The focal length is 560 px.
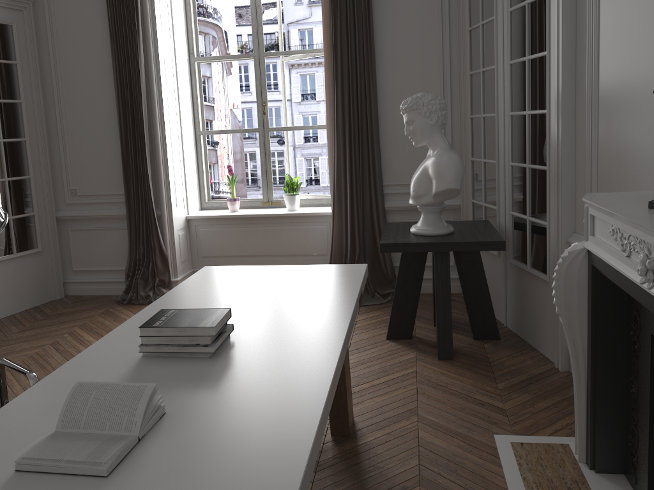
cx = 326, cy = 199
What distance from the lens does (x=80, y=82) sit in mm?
5158

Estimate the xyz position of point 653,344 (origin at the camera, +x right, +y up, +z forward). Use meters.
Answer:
(1.16, -0.52, 2.01)

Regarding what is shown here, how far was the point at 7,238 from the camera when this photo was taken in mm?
4858

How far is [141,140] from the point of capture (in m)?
5.03

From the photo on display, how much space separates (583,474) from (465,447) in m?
0.49

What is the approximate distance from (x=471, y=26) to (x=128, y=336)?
3.43m

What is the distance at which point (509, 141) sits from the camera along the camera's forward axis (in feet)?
12.4

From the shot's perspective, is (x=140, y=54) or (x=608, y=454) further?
(x=140, y=54)

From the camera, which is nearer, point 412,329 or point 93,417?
point 93,417

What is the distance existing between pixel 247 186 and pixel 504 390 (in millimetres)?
6097

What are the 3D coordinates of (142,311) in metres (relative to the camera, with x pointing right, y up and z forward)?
(-0.77, -0.47, 2.37)

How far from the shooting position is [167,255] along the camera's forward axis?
16.9ft

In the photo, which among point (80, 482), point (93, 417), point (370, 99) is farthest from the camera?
point (370, 99)

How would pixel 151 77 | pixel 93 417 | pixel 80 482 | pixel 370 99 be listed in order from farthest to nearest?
pixel 151 77 → pixel 370 99 → pixel 93 417 → pixel 80 482

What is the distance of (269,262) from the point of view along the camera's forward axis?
549 centimetres

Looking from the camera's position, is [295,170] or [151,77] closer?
[151,77]

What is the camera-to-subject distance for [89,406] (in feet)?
4.62

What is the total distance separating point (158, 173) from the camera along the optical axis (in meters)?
5.10

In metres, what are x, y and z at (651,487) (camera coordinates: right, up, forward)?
(1.19, -1.06, 2.08)

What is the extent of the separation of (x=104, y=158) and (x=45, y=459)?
4.33 meters

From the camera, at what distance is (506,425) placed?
2735 mm

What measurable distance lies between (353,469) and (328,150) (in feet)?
9.34

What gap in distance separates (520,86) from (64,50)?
399cm
